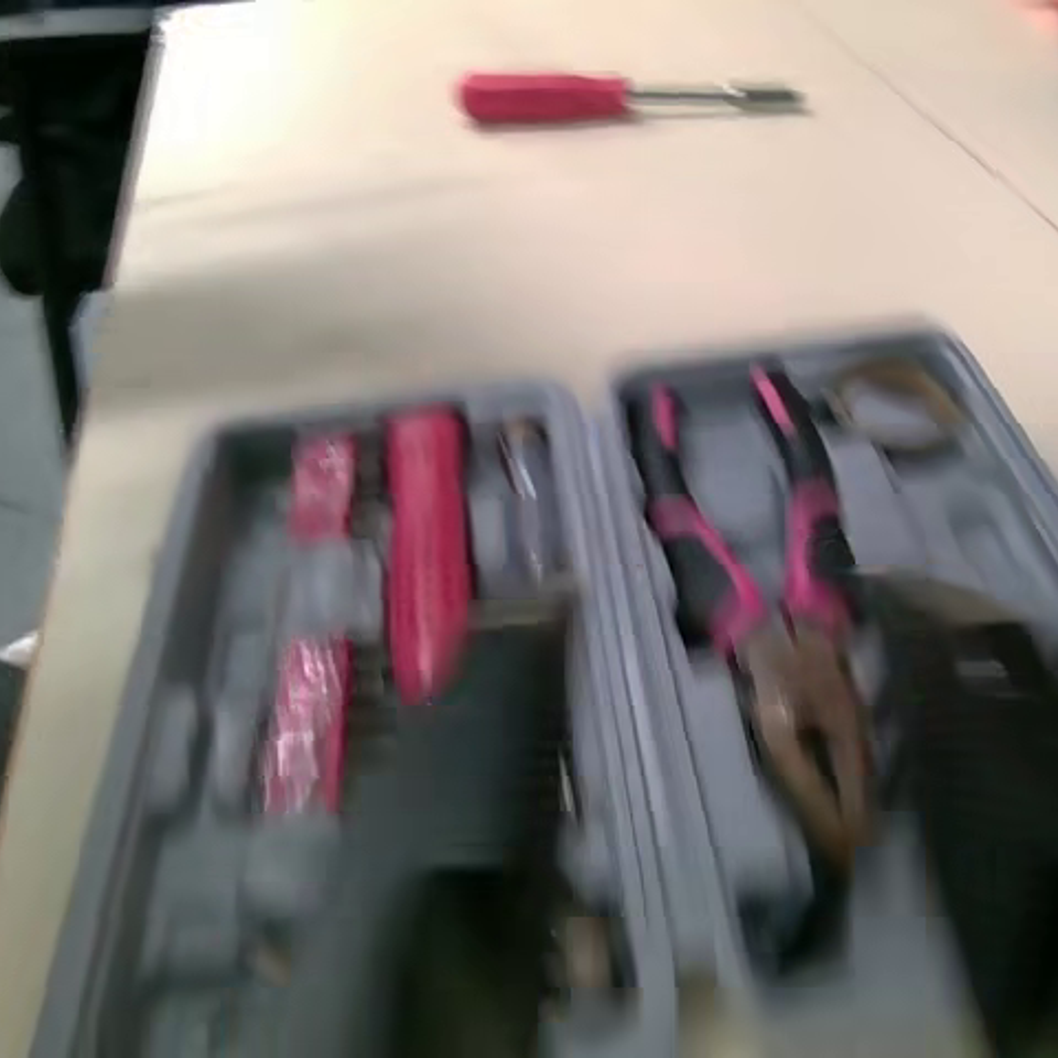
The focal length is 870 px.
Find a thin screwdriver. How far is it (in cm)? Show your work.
Position in the image: (490, 98)
Opposite edges: (459, 99), (801, 99)
Apparent size = 801 - 459 = 342 px
True size ≈ 17.5 cm
Depth = focal length × true size / apparent size = 870 × 17.5 / 342 = 44.5 cm
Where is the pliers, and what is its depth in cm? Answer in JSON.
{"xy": [803, 706], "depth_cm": 20.1}
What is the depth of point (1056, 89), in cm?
44.5
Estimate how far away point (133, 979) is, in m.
0.175
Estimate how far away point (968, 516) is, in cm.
24.5
